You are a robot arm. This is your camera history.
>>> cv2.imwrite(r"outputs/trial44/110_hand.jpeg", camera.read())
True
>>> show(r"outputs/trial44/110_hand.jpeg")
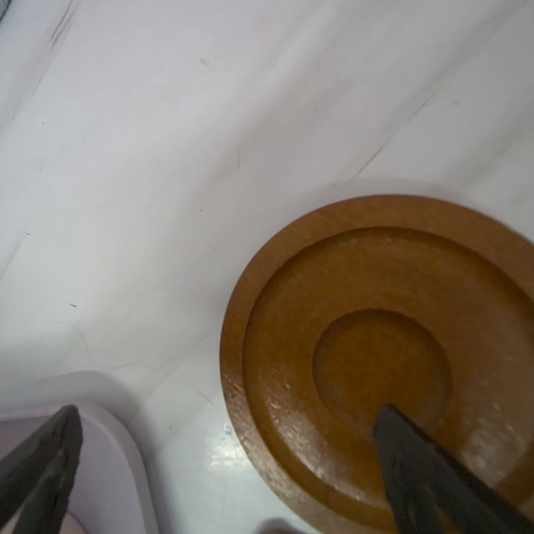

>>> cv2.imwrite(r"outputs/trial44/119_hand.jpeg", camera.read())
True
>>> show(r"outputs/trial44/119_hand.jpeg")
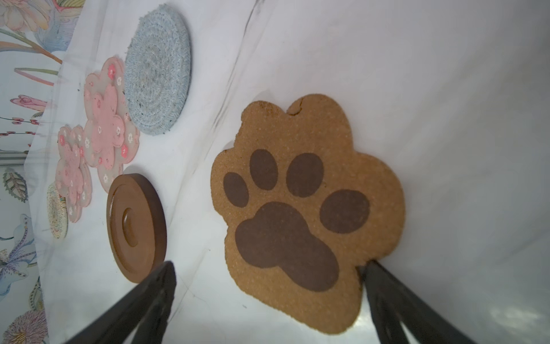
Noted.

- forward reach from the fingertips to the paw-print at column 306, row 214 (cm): 2.0
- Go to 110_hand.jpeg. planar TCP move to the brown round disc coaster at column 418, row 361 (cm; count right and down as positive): 6.4, -1.5
